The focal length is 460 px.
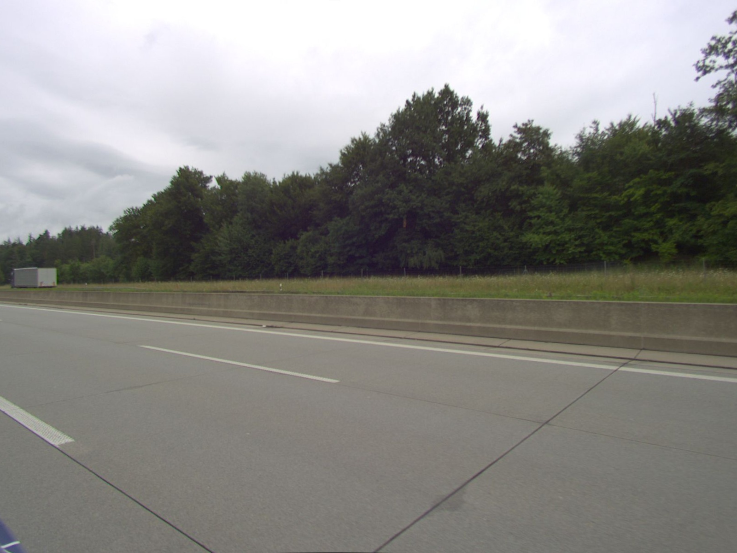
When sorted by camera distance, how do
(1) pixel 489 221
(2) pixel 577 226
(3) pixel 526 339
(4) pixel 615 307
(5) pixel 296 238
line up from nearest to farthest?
(4) pixel 615 307, (3) pixel 526 339, (2) pixel 577 226, (1) pixel 489 221, (5) pixel 296 238

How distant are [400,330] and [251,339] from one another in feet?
13.2

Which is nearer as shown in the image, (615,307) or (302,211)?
(615,307)

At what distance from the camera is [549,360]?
841 centimetres

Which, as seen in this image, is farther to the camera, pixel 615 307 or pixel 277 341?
pixel 277 341

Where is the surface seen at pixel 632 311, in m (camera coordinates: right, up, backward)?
(5.24, -0.69, -9.56)

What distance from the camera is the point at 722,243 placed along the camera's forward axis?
38.2m

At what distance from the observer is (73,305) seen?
28003 mm

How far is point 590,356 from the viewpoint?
900 centimetres

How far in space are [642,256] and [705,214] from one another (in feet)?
19.9

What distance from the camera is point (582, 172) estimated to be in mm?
46358

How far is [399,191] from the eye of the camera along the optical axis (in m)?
51.9

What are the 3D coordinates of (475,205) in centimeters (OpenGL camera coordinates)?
(1148, 746, -5077)

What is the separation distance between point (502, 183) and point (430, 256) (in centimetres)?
1040

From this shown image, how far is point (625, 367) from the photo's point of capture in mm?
7801

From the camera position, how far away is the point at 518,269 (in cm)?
4813

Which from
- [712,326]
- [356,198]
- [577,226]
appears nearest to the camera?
[712,326]

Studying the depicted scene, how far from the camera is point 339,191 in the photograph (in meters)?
65.0

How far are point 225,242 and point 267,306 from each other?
196 feet

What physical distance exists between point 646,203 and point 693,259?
6446mm

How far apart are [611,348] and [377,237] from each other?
1729 inches

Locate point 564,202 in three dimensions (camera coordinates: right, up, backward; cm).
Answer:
(1897, 694, -4601)

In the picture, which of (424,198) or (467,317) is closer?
(467,317)
